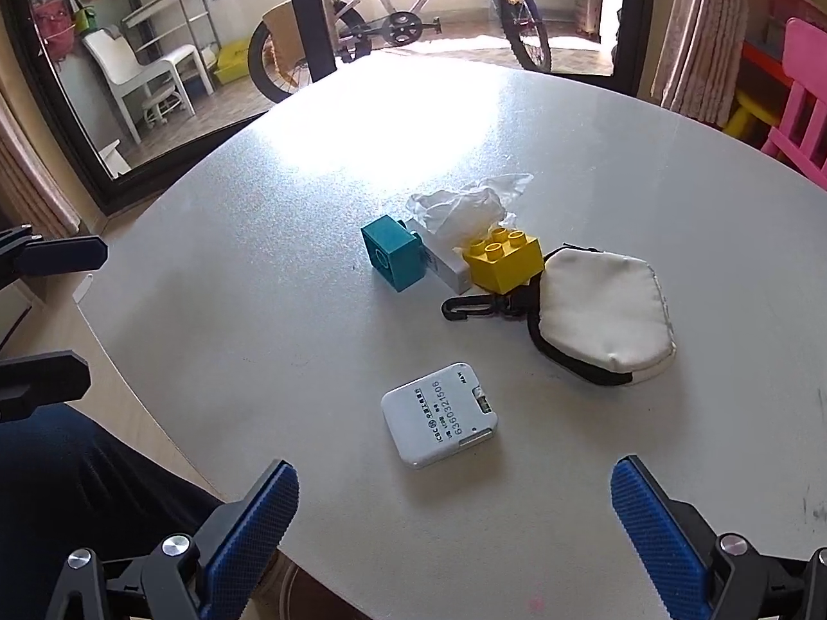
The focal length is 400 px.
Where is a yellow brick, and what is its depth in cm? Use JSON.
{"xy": [504, 261], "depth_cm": 19.7}
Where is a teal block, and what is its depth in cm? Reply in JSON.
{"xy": [396, 256], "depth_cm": 20.7}
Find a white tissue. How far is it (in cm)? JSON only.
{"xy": [457, 218], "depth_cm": 21.5}
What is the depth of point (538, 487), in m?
0.168
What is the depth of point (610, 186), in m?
0.272
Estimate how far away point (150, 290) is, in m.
0.256
